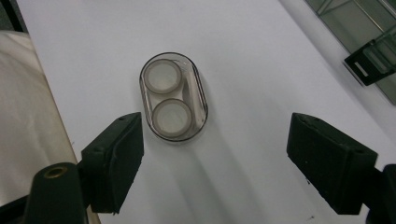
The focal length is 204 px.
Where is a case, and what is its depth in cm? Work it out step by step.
Position in the image: (173, 96)
Edges: (165, 52), (182, 141)
Size in pixels = √((182 - 165)² + (141 - 52)²) = 91 px
Physical size ≈ 6.4 cm
Distance from the camera = focal length · physical size / size in pixels = 204 · 6.4 / 91 = 14.3 cm
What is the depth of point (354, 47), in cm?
16.3
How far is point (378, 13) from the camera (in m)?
0.176
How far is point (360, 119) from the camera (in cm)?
15.1
